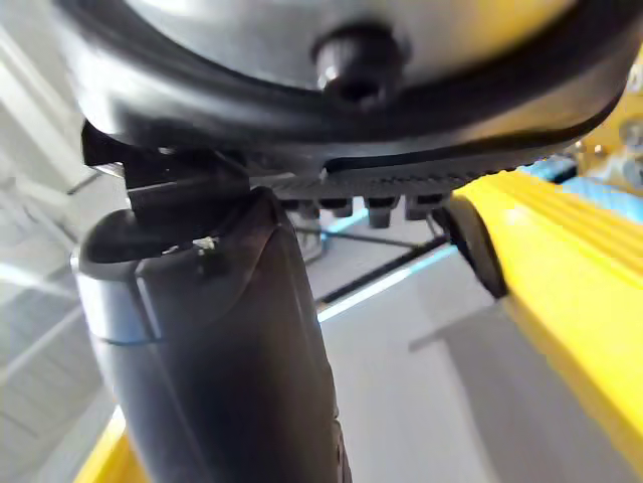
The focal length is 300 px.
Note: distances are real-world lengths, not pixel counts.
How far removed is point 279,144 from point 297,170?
0.011m

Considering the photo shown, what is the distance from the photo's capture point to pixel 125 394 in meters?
0.065

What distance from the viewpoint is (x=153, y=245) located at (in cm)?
6.3

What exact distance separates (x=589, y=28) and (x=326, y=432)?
0.351 feet

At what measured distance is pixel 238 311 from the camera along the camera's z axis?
62 mm

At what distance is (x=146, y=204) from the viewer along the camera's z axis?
0.067 m

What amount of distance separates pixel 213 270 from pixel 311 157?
0.097ft

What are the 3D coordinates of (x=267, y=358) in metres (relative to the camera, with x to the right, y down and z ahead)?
(-0.014, 0.025, 0.069)

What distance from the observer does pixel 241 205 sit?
0.223 feet

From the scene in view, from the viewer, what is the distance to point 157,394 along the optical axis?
63 millimetres

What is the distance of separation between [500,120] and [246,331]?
0.066 meters

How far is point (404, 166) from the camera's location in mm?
69

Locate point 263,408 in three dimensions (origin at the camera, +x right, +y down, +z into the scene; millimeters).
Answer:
(-15, 37, 70)

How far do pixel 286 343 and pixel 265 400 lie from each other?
13 millimetres

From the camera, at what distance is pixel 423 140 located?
6.0 cm

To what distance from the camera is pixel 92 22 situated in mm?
47

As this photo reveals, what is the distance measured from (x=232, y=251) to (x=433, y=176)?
0.163 ft

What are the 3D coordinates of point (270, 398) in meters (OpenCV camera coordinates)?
(-0.013, 0.035, 0.071)
